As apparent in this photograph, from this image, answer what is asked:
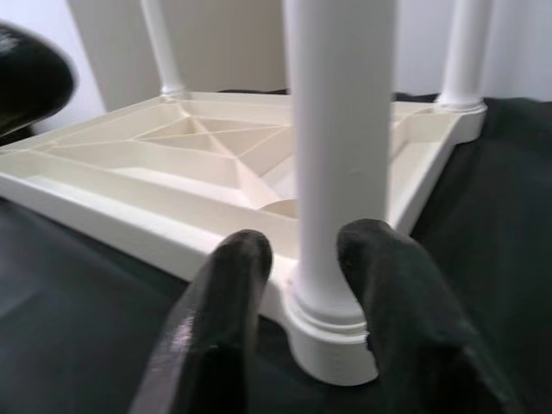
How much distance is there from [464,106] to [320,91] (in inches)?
12.35

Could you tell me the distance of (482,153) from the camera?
36.1 cm

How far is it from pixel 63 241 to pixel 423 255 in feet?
0.95

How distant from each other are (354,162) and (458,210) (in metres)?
0.17

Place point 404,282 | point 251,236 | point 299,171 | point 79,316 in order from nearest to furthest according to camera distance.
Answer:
point 404,282
point 251,236
point 299,171
point 79,316

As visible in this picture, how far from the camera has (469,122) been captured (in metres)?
0.36

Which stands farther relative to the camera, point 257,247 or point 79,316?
point 79,316

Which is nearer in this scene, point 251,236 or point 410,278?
point 410,278

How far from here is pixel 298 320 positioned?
14.4cm

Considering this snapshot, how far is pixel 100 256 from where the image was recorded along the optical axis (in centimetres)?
25.5

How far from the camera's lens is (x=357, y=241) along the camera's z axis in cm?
9.2

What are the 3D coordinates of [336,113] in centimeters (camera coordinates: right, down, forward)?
(2.0, -2.9, 11.5)

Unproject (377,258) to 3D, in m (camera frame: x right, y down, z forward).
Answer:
(0.023, 0.012, 0.078)

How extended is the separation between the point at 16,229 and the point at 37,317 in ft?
0.47

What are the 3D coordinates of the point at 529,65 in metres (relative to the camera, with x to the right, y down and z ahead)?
(0.333, -0.179, 0.453)

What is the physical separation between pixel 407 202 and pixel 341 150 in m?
0.13

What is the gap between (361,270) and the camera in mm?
84

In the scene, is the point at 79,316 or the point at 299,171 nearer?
the point at 299,171

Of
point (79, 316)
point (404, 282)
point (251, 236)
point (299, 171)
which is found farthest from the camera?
point (79, 316)

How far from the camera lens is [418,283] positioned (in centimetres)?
6.6

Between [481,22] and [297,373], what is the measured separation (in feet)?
1.21

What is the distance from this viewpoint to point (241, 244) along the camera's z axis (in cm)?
8.7

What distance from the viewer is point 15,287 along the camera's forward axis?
0.23 m
